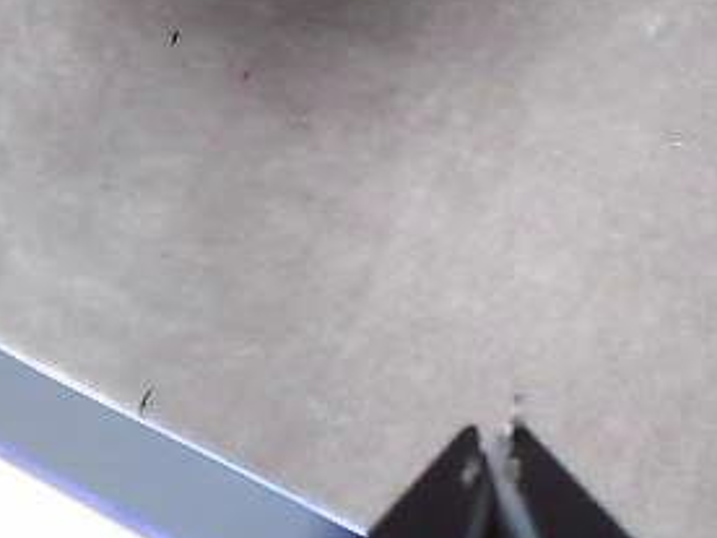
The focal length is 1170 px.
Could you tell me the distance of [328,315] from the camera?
0.461 m

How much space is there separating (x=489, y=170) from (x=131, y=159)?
6.63 inches

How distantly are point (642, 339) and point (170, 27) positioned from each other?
25.7 centimetres

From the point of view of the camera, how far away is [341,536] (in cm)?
44.7

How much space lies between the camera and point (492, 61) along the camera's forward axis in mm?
450

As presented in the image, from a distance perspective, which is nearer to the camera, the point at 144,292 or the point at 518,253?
the point at 518,253

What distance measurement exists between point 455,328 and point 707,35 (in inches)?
5.61

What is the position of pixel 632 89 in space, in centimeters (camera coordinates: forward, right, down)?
(42.2, 10.1, -6.6)

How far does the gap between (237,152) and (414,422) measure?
14.1 cm

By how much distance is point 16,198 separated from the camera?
0.546 metres

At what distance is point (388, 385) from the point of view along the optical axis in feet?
1.452

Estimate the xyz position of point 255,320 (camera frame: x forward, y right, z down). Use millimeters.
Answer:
(475, -40, 21)

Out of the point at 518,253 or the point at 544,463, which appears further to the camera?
the point at 518,253

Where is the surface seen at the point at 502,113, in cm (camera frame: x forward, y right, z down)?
(44.4, 5.5, -6.0)

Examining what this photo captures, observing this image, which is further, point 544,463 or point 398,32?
point 398,32

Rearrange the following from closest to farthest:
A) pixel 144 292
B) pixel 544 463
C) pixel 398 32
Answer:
pixel 544 463, pixel 398 32, pixel 144 292

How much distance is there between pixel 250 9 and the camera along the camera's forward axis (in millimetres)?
509

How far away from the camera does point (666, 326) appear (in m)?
0.399

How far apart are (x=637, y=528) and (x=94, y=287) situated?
25.4 cm

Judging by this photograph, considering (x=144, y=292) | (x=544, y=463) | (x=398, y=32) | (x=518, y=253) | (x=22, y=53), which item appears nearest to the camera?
(x=544, y=463)

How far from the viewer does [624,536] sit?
10.1cm

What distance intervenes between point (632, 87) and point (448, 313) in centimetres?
10.9

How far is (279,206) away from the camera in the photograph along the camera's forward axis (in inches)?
18.95
